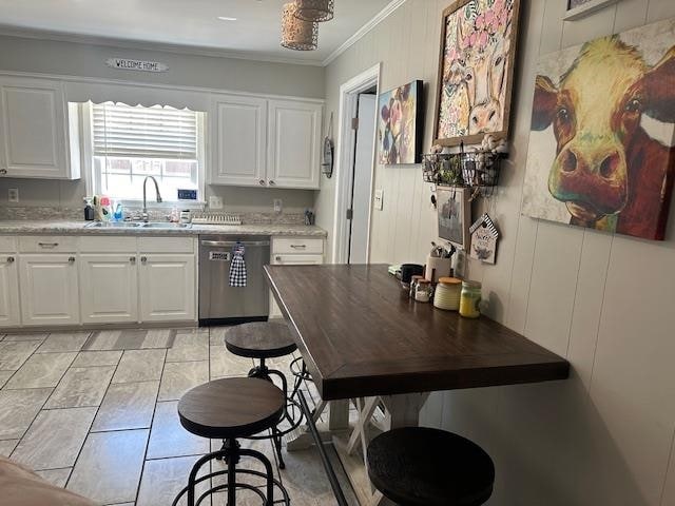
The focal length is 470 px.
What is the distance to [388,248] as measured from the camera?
112 inches

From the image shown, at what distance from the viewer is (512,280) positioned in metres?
1.69

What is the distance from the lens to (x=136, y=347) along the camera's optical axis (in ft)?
12.3

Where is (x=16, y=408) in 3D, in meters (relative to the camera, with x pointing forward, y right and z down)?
(2.73, -1.87, 0.91)

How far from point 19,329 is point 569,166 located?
4248 mm

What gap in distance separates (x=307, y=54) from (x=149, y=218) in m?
2.13

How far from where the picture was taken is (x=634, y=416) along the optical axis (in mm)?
1213

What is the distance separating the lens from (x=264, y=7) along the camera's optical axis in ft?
9.84

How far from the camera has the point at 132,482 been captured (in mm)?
2158

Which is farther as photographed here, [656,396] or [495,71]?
[495,71]

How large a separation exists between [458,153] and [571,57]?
63 centimetres

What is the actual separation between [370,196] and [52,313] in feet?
9.36

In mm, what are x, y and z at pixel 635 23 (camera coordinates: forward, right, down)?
(1223, 778, -599)

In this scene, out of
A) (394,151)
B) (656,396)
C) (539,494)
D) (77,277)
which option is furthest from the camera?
(77,277)

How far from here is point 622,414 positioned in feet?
4.09

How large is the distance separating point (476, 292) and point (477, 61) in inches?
36.7

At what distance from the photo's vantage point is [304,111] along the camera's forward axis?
4.45m

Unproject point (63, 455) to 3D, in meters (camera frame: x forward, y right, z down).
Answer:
(2.32, -1.36, 1.01)

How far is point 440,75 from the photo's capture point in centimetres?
220

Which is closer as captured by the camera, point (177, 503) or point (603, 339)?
point (603, 339)

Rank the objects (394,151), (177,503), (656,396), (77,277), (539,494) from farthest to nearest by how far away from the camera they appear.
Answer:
(77,277)
(394,151)
(177,503)
(539,494)
(656,396)

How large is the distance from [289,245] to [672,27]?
3.43m
